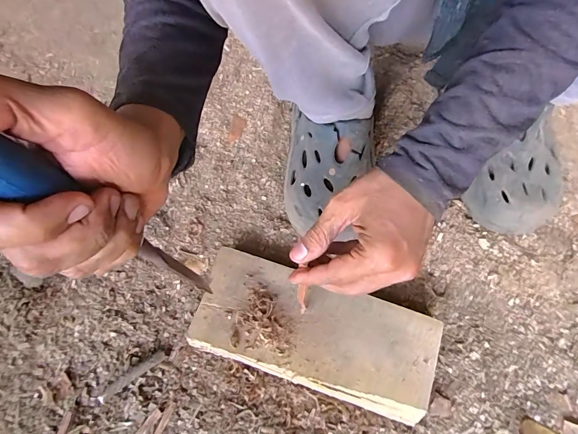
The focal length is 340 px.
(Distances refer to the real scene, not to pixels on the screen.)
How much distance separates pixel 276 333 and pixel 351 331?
0.080 meters

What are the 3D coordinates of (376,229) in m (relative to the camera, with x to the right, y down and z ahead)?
(0.065, 0.009, 0.254)

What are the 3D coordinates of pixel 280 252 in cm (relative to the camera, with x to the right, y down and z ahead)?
(-1.1, 4.5, 43.5)

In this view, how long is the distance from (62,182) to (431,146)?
239mm

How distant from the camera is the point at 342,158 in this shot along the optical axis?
0.425m

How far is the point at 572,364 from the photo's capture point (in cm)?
38.8

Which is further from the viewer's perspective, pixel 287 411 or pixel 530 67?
pixel 287 411

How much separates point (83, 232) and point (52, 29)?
0.646m

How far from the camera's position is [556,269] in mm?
418

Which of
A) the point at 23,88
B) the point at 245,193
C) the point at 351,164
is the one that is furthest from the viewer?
the point at 245,193

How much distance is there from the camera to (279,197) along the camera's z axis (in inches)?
18.61

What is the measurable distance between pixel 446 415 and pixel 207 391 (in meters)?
0.257

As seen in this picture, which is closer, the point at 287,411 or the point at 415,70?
the point at 287,411

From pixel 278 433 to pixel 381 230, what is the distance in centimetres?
25.2

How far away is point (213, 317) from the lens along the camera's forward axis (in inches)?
15.00

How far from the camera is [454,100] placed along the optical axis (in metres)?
0.258

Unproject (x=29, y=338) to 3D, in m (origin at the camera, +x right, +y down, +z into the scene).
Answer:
(-0.306, 0.143, 0.405)

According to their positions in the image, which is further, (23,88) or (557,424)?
(557,424)

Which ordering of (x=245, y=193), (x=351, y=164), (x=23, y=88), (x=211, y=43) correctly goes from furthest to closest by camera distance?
(x=245, y=193), (x=351, y=164), (x=211, y=43), (x=23, y=88)

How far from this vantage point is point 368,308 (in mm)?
380

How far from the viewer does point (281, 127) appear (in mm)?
524

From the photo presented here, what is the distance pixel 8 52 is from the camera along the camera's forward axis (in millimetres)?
600

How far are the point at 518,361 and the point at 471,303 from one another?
2.93 inches
